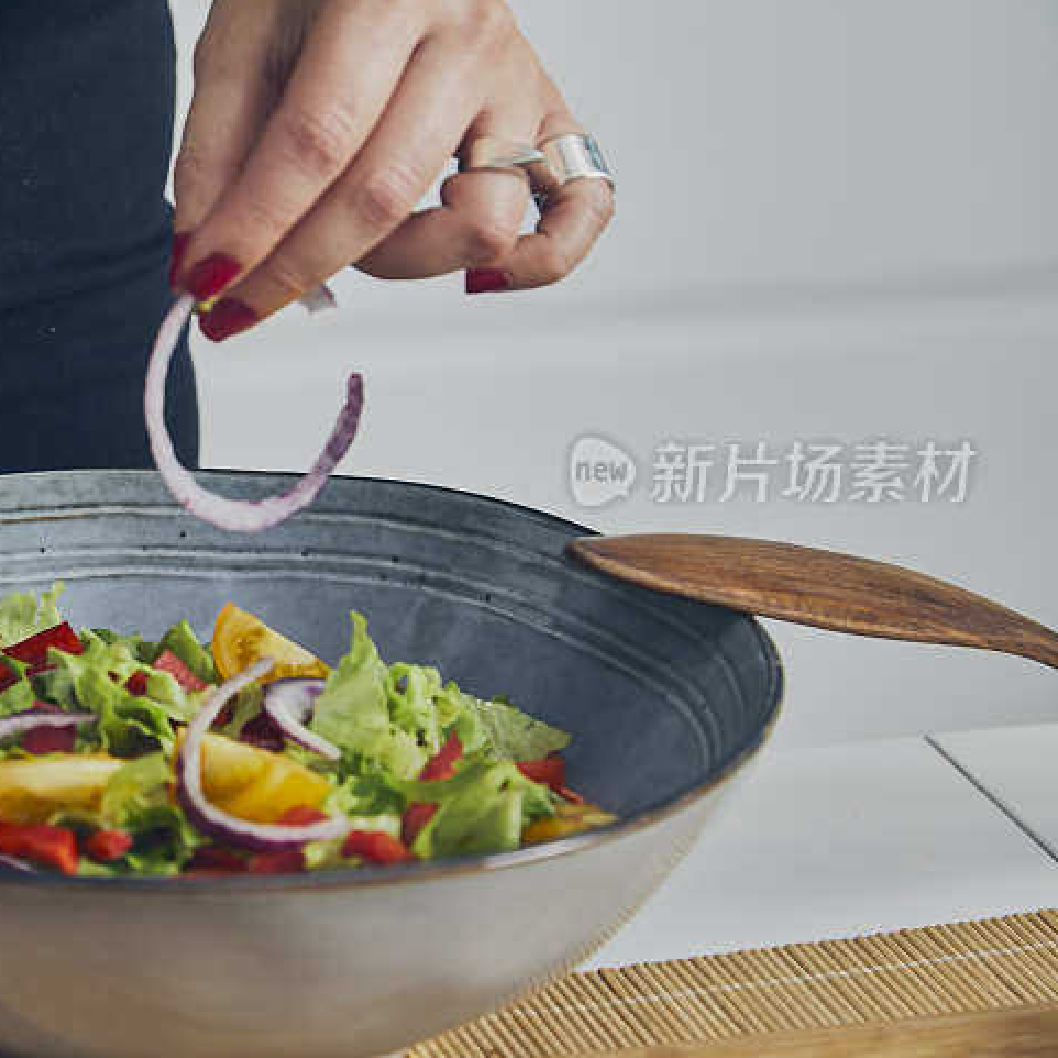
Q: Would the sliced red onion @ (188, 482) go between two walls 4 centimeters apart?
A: no
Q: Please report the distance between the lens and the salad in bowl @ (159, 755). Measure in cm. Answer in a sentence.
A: In camera coordinates, the salad in bowl @ (159, 755) has a depth of 62.1 centimeters.
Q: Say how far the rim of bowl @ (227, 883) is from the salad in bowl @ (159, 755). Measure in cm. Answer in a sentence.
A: The distance separating the rim of bowl @ (227, 883) and the salad in bowl @ (159, 755) is roughly 8.6 centimeters.
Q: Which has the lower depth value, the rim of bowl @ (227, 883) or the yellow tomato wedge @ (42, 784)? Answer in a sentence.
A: When the rim of bowl @ (227, 883) and the yellow tomato wedge @ (42, 784) are compared by distance to the camera, the closer is the rim of bowl.
